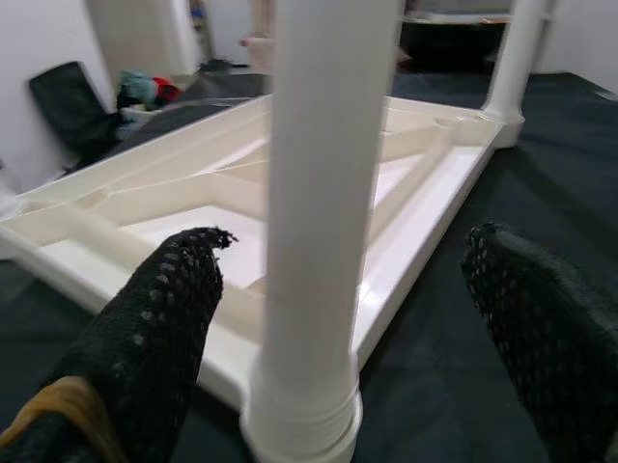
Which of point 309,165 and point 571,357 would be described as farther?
point 309,165

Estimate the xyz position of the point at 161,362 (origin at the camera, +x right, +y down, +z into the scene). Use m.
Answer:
(-0.024, 0.022, 0.064)

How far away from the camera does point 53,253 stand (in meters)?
0.270

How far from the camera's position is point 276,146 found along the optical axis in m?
0.105

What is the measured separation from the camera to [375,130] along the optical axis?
102 millimetres

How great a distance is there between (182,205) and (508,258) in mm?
299

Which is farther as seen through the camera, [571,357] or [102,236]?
[102,236]

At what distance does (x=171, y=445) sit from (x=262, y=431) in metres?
0.089

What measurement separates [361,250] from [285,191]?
31 mm

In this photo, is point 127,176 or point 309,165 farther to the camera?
point 127,176

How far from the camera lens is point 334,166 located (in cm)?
10.1

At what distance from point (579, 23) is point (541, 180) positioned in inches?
24.58

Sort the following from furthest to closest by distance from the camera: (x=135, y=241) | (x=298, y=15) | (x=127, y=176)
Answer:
1. (x=127, y=176)
2. (x=135, y=241)
3. (x=298, y=15)

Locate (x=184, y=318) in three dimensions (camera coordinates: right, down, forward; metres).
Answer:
(-0.023, 0.017, 0.074)

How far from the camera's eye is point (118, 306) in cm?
6.8

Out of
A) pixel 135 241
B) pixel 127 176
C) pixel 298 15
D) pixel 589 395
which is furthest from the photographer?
pixel 127 176

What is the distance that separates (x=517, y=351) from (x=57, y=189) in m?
0.360

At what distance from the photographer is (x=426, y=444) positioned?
19.2 centimetres

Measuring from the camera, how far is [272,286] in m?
0.124

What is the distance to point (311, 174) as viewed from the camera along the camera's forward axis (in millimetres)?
102

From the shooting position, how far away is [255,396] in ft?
0.490

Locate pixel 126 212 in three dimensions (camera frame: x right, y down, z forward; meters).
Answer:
(-0.148, -0.012, 0.317)
